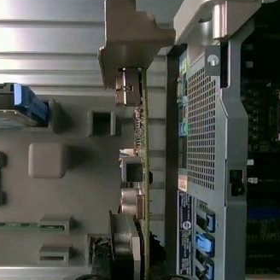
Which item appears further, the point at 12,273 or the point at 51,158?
the point at 12,273

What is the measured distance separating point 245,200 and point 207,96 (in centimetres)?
9.9

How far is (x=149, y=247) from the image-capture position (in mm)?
136

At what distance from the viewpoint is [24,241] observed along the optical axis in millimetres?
397

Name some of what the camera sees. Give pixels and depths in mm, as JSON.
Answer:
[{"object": "pale metal bracket", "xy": [130, 39], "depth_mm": 123}]

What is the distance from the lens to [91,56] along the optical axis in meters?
0.422

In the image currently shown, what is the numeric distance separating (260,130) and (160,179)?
136 mm

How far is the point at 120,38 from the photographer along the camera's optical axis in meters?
0.122

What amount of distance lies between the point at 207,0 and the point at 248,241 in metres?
0.288

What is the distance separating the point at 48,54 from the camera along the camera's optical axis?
41.6 centimetres

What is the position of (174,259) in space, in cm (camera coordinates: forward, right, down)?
(40.8, 4.2, 14.5)

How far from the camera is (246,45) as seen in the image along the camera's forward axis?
1.349 feet

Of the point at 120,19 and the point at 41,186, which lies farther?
the point at 41,186

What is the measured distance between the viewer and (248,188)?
1.370 feet

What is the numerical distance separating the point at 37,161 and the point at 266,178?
11.18 inches

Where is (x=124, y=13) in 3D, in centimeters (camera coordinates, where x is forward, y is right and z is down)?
(12.5, -0.6, -4.6)

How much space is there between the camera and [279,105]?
0.426 meters

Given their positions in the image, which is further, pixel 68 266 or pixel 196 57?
pixel 68 266
